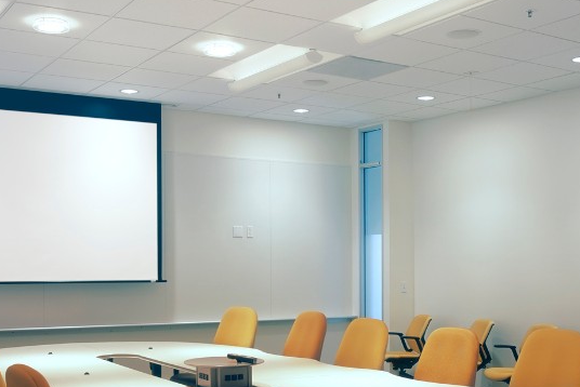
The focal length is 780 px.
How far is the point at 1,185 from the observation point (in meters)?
7.71

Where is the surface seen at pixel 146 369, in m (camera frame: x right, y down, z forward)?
(-1.64, 2.01, 8.82)

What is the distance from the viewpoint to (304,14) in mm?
5393

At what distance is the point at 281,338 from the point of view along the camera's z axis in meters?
9.32

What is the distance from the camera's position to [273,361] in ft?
17.9

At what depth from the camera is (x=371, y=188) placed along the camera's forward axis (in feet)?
32.2

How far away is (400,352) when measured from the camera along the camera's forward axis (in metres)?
8.23

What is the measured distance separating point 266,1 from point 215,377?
95.7 inches

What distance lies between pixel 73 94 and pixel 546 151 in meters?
4.85

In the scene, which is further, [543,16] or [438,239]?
[438,239]

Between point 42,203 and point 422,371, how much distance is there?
15.3 ft

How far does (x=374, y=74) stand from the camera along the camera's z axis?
6995mm

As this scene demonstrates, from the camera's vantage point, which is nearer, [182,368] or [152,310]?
[182,368]

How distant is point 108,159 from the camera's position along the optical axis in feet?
27.1

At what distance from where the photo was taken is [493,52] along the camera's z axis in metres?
6.24

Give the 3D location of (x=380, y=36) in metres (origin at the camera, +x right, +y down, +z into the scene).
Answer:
(0.64, -1.11, 5.58)

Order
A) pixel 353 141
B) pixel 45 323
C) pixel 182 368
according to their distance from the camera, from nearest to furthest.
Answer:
1. pixel 182 368
2. pixel 45 323
3. pixel 353 141

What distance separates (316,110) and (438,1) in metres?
3.84

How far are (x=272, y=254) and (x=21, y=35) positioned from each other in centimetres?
433

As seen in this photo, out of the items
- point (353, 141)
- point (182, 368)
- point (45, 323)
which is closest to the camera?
point (182, 368)

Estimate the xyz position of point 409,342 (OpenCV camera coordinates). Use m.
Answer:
(1.34, 1.66, 8.59)

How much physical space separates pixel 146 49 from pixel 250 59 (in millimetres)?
1234

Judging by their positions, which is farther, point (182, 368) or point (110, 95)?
point (110, 95)
